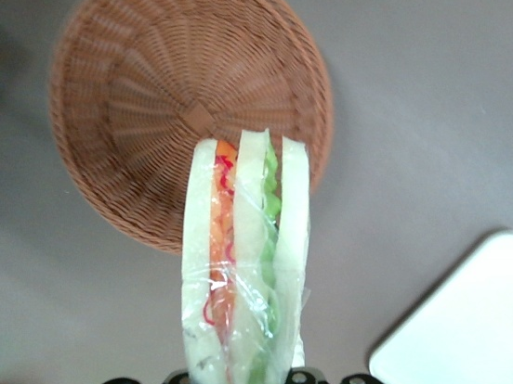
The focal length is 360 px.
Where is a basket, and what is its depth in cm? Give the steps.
Pixel: (165, 65)
Opposite edges: (51, 117), (332, 117)
Apparent span = 332 - 51 = 281 px
Physical span: about 28.8 cm
Depth = focal length * physical span / apparent span = 360 * 28.8 / 281 = 36.9 cm
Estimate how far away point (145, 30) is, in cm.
38.1
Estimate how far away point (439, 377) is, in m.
0.49
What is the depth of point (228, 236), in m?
0.11
